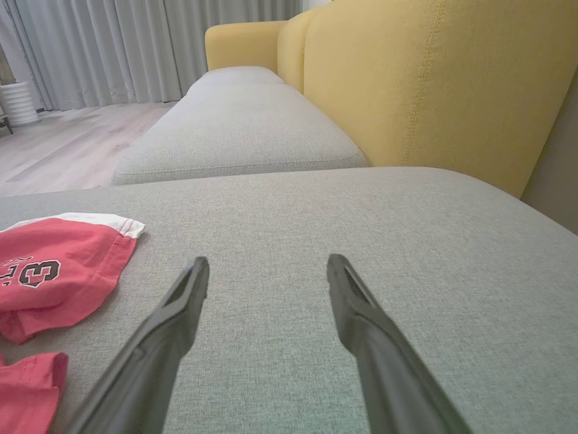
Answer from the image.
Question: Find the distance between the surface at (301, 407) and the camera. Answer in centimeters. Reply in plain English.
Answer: Seen from the camera, the surface at (301, 407) lies at a depth of 15.2 cm.

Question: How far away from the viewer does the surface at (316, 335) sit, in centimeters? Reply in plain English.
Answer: The surface at (316, 335) lies at roughly 18.8 cm from the camera.

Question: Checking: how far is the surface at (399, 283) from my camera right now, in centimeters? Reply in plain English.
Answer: In this image, the depth of the surface at (399, 283) is roughly 23.3 cm.

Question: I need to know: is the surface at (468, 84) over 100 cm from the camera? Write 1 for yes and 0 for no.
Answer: 0

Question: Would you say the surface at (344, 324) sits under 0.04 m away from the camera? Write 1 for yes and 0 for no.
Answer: 0

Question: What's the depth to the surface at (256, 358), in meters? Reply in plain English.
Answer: The surface at (256, 358) appears at a camera distance of 0.173 m.

